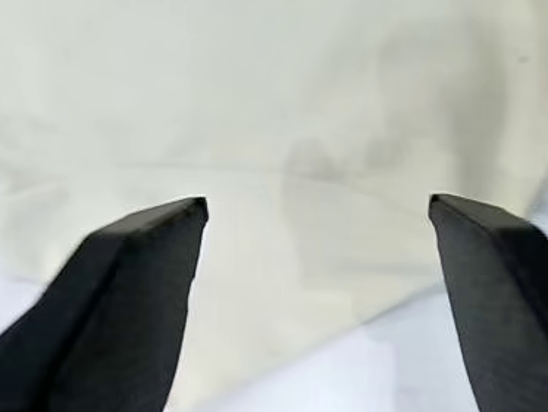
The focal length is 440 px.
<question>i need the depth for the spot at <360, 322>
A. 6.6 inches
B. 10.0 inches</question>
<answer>A</answer>
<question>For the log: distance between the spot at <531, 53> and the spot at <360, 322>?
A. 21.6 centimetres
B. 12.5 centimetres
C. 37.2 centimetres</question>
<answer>B</answer>
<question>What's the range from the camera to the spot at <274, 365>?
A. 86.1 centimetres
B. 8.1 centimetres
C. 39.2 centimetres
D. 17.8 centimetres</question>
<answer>D</answer>
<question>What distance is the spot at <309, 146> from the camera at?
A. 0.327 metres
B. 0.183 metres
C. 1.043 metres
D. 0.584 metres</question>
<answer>B</answer>
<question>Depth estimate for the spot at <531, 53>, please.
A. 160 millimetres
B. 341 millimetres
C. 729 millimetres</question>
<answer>A</answer>
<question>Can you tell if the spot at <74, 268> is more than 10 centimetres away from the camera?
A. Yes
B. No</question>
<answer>B</answer>
